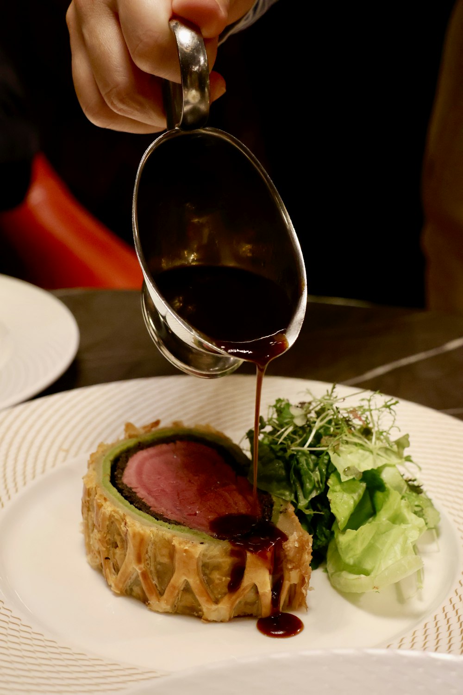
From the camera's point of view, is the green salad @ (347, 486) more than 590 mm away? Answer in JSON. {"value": false}
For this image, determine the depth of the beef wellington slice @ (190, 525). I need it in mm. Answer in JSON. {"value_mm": 412}
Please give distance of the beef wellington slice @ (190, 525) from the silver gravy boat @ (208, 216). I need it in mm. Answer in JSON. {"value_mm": 123}
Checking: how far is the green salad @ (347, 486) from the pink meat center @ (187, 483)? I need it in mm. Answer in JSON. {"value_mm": 68}
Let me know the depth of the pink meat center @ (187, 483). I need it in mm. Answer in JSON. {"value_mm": 439}
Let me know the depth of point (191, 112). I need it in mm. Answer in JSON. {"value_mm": 392}
